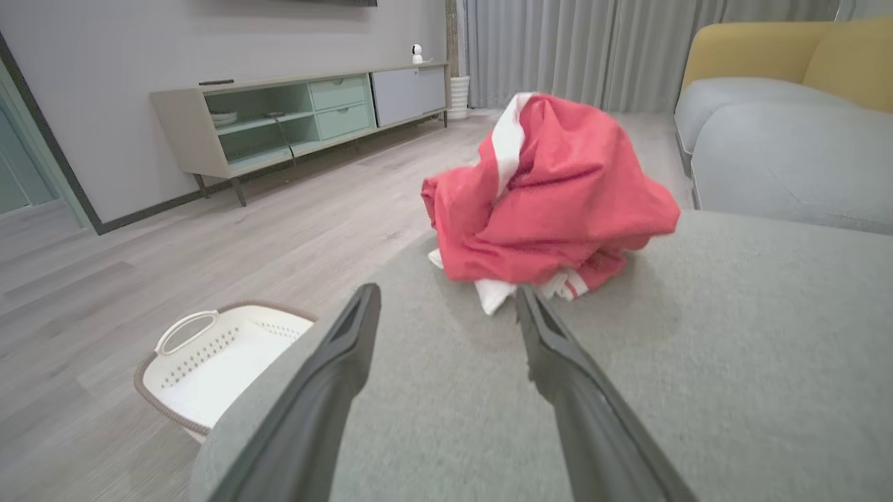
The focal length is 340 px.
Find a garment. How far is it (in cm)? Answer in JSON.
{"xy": [541, 213], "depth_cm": 21.5}
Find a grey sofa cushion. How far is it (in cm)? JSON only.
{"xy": [792, 161], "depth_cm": 61.4}
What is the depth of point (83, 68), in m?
1.208
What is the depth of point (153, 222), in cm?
147.7
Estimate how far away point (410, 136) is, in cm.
268.5
